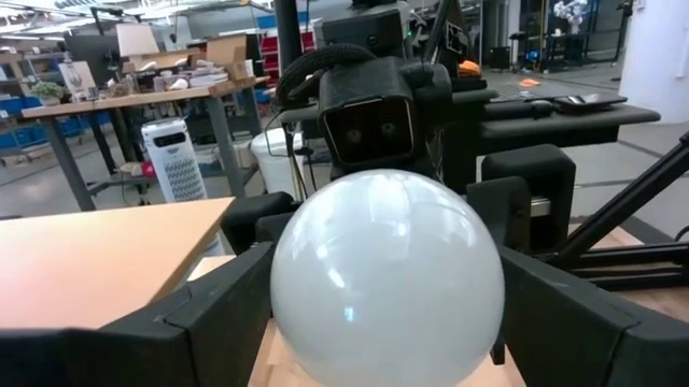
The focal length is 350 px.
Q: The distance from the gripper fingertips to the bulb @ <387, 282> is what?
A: 3.6 cm
